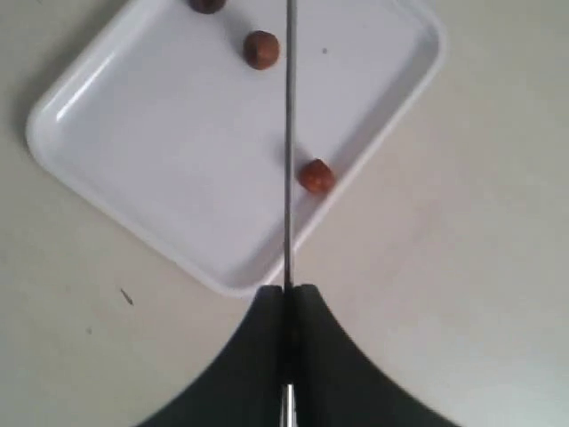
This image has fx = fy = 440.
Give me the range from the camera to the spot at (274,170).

0.319 m

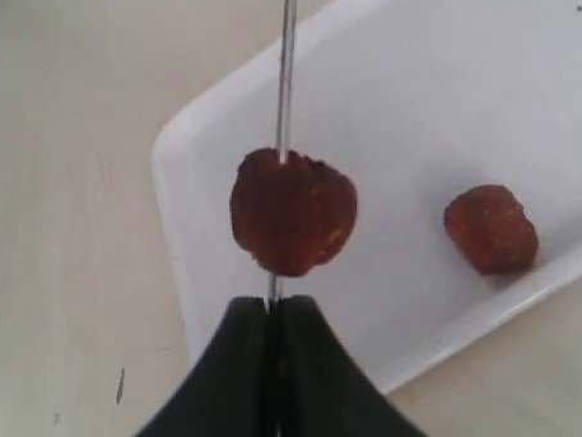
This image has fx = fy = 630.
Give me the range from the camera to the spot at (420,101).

0.253 m

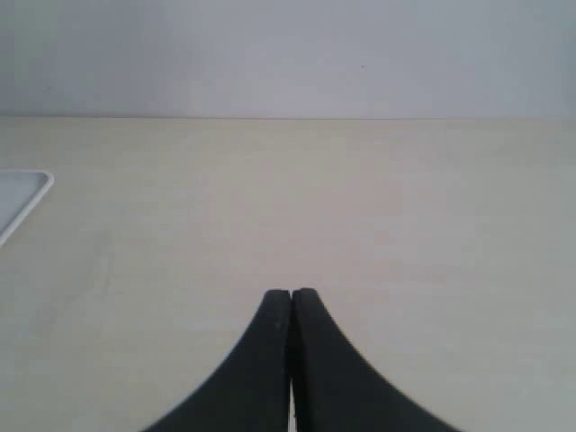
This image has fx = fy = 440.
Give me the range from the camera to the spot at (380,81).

0.642 m

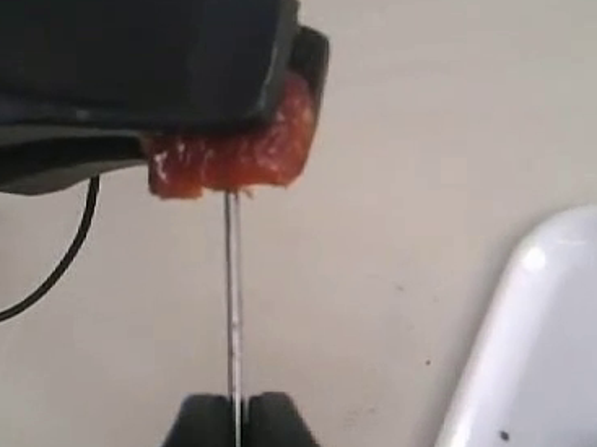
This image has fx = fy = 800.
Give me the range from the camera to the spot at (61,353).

0.648 m

